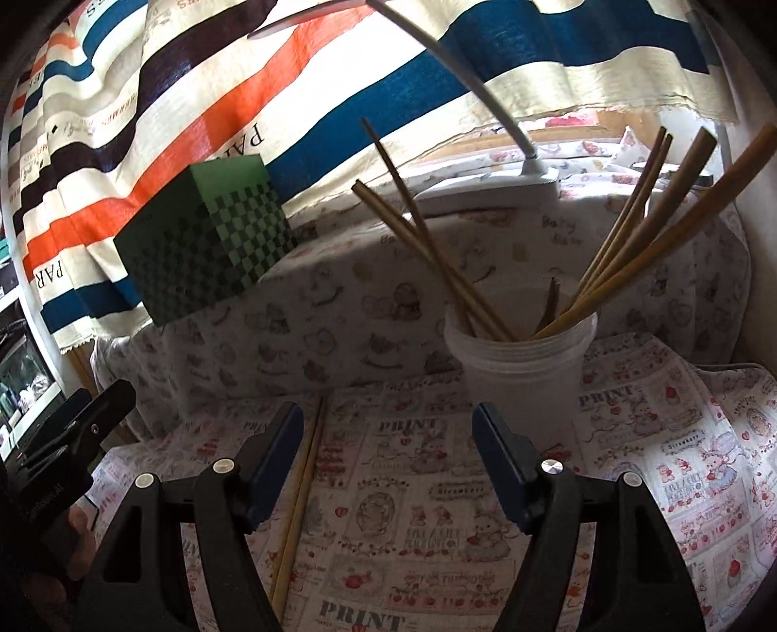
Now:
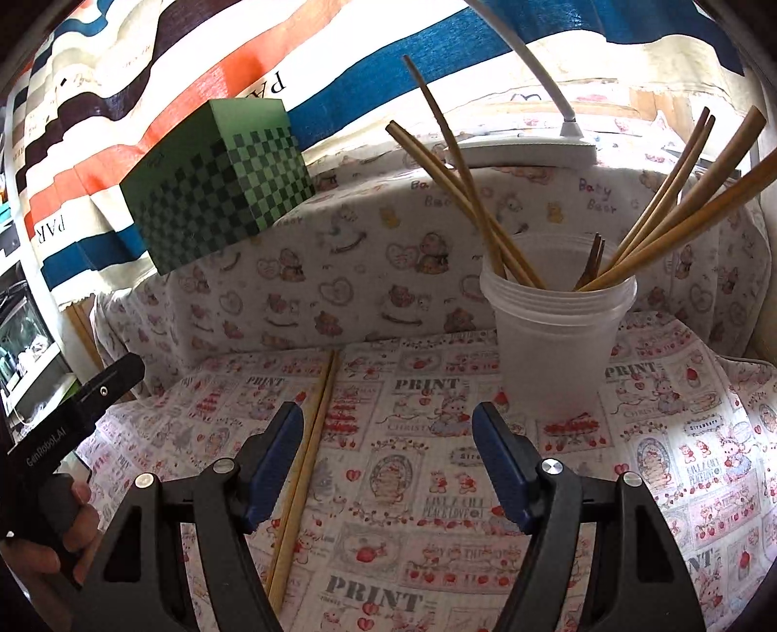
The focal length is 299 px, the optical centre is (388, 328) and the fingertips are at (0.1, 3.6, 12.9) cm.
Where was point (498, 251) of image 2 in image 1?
[461, 301]
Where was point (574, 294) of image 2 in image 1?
[526, 343]
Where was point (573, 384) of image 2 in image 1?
[541, 421]
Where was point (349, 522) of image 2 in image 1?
[338, 553]
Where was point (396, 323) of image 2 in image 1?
[377, 368]
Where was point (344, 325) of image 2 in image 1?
[330, 372]
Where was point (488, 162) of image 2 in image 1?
[452, 209]
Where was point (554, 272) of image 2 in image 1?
[522, 312]
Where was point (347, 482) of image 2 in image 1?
[336, 518]
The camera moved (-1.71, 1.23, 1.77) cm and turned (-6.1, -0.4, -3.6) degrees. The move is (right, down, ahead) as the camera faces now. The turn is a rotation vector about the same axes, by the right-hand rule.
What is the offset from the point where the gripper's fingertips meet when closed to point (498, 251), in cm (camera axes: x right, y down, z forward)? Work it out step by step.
In image 1: (461, 301)
Lens distortion: too large to triangulate
Estimated depth ~ 17.0 cm
Right of the camera ~ 6.7 cm
Down from the camera ~ -4.7 cm
From the fingertips = (right, down, depth) - fingertips = (6.7, -4.7, 17.0) - (0.1, 3.6, 12.9) = (6.6, -8.3, 4.1) cm
Between the fingers? no
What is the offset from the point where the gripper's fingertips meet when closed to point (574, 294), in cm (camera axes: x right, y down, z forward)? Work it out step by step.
In image 1: (526, 343)
Lens distortion: too large to triangulate
Estimated depth ~ 11.5 cm
Right of the camera ~ 8.3 cm
Down from the camera ~ -1.5 cm
From the fingertips = (right, down, depth) - fingertips = (8.3, -1.5, 11.5) - (0.1, 3.6, 12.9) = (8.2, -5.1, -1.4) cm
Between the fingers? no
